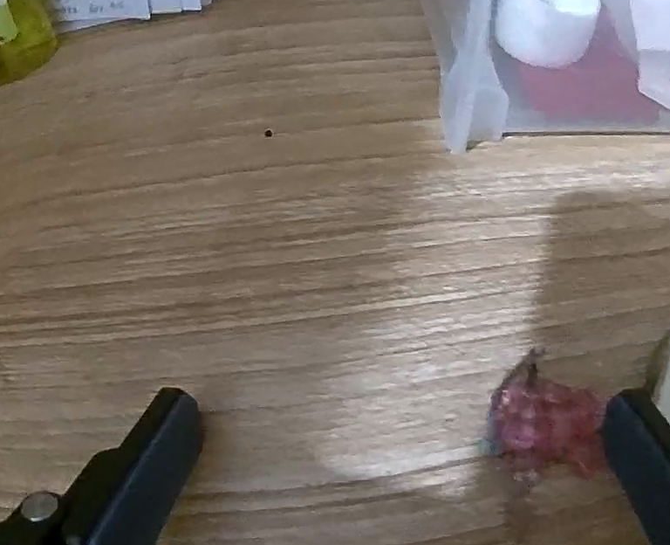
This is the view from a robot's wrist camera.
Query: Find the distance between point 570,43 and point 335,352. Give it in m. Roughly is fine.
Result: Approx. 0.11 m.
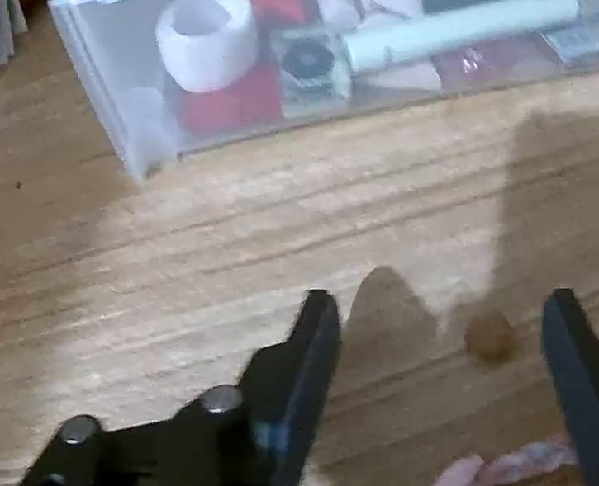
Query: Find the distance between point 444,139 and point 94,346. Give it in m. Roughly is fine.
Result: Approx. 0.14 m.
